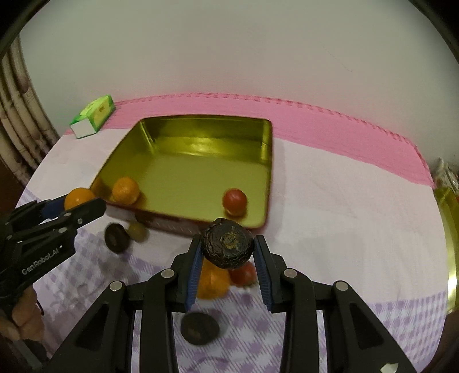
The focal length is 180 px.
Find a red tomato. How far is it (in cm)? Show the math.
Pixel: (235, 200)
Endpoints: (234, 188), (234, 216)
Apparent size = 216 - 188 = 28 px
Physical size ≈ 3.2 cm
Depth = focal length · physical size / apparent size = 180 · 3.2 / 28 = 20.6 cm
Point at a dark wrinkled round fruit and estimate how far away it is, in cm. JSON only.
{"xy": [200, 328], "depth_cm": 12.5}
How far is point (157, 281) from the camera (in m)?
0.070
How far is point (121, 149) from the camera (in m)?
0.246
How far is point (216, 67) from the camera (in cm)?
34.1
